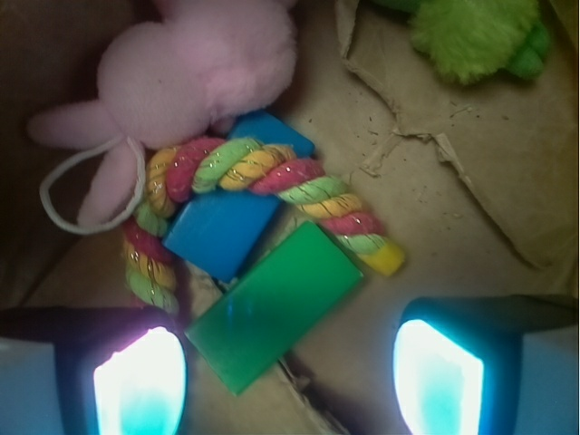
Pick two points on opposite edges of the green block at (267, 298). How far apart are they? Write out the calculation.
Physical size ~ 3.2 cm
Edges: (245, 274), (303, 336)
Apparent size = sqrt((303 - 245)**2 + (336 - 274)**2) = 85 px
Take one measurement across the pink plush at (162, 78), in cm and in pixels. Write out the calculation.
Physical size ~ 3.9 cm
Edges: (129, 30), (201, 132)
Apparent size = sqrt((201 - 129)**2 + (132 - 30)**2) = 125 px
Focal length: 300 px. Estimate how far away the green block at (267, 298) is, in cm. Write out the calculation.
Depth = focal length * physical size / apparent size = 300 * 3.2 / 85 = 11.3 cm
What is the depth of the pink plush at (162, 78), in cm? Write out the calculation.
Depth = focal length * physical size / apparent size = 300 * 3.9 / 125 = 9.4 cm
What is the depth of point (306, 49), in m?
0.137
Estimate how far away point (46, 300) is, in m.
0.137
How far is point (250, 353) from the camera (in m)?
0.113
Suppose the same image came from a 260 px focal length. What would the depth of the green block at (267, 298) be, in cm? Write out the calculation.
Depth = focal length * physical size / apparent size = 260 * 3.2 / 85 = 9.8 cm
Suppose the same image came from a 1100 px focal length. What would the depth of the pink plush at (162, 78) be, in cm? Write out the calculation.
Depth = focal length * physical size / apparent size = 1100 * 3.9 / 125 = 34.3 cm
